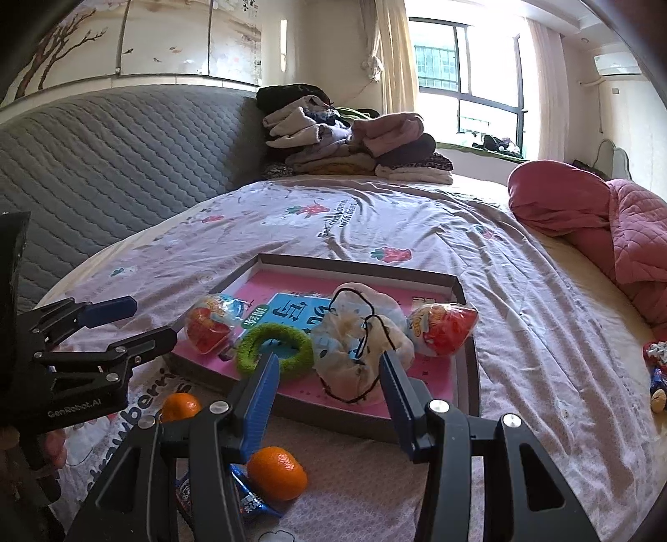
For the spot at (528, 381) and the spot at (279, 255), which is farther from the camera?
(a) the spot at (279, 255)
(b) the spot at (528, 381)
(a) the spot at (279, 255)
For the spot at (229, 252) and the spot at (277, 90), which is farther from the camera?
(a) the spot at (277, 90)
(b) the spot at (229, 252)
(a) the spot at (277, 90)
For the spot at (460, 137) and the spot at (133, 378), which is farther from the camera?
(a) the spot at (460, 137)
(b) the spot at (133, 378)
(a) the spot at (460, 137)
Length of the straight line joining the spot at (524, 155) and the spot at (460, 137)?
(a) 141.0cm
(b) 89.8cm
(b) 89.8cm
Please estimate how far the spot at (528, 381) lies from the spot at (279, 255).
(a) 162.5cm
(b) 77.8cm
(c) 339.4cm
(d) 37.2cm
(d) 37.2cm
